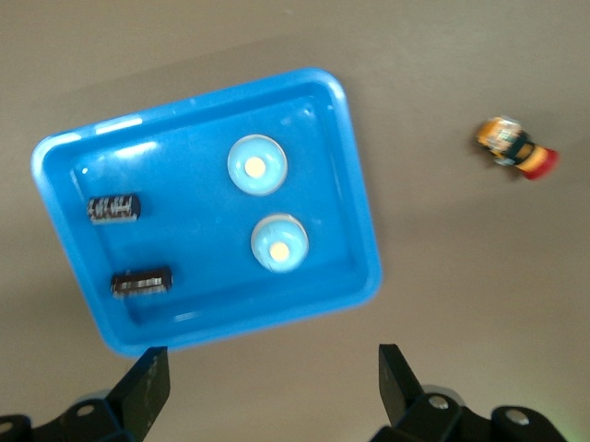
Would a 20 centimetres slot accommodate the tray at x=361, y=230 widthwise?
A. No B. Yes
A
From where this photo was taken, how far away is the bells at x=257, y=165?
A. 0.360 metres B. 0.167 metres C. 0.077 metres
A
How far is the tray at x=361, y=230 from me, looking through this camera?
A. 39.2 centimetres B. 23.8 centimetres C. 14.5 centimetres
A
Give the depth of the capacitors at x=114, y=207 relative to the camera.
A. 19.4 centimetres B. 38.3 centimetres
B
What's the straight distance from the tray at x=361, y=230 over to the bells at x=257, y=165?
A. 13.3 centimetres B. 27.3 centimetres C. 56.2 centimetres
A
